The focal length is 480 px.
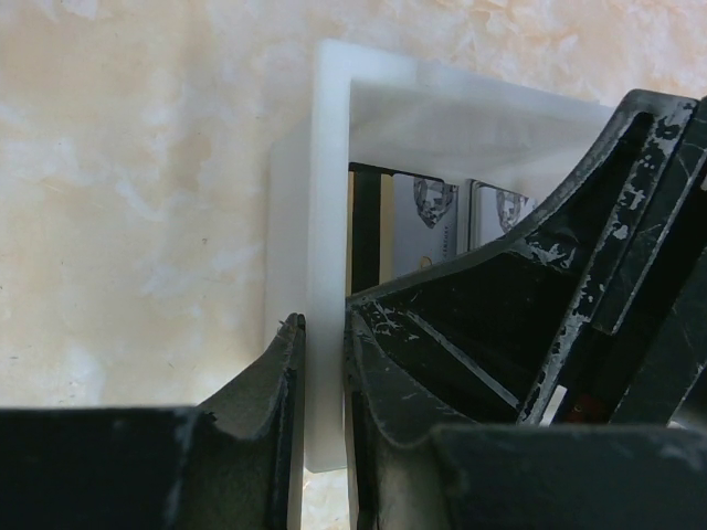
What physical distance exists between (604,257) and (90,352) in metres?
0.170

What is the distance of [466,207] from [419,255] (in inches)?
1.38

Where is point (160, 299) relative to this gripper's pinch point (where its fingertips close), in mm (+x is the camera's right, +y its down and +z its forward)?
(-67, -6, 34)

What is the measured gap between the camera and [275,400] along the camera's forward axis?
0.081 meters

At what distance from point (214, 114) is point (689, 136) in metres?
0.160

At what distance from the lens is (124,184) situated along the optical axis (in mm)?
177

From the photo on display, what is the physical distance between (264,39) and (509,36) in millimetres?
143

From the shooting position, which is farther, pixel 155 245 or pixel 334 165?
pixel 155 245

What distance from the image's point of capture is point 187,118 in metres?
0.189

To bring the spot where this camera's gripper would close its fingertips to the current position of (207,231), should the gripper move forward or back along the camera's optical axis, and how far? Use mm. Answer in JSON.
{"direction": "forward", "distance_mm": 43}

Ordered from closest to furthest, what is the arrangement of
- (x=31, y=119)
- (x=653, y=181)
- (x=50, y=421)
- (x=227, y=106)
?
(x=50, y=421), (x=653, y=181), (x=31, y=119), (x=227, y=106)

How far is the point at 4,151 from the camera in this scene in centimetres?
16.0

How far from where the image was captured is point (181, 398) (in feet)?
0.610

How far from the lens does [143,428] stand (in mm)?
32

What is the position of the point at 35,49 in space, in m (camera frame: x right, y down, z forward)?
(-0.115, -0.078, 0.165)

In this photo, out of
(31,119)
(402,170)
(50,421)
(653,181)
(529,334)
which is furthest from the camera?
(402,170)

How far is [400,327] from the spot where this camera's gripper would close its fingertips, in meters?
0.024

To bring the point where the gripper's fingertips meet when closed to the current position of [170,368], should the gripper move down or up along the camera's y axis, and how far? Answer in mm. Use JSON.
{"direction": "down", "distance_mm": 22}

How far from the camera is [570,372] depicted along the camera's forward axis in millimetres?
123

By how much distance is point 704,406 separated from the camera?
11.3 centimetres

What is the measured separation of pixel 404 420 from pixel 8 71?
183 mm

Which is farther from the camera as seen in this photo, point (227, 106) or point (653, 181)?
point (227, 106)

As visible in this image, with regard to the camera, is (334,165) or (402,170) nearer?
(334,165)

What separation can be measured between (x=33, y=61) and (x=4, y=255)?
0.071 metres

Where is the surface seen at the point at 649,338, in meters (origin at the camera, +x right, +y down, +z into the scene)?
(0.067, 0.017, 0.112)

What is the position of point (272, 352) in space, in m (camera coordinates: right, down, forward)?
(-0.018, 0.020, 0.107)

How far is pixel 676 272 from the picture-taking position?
4.30 inches
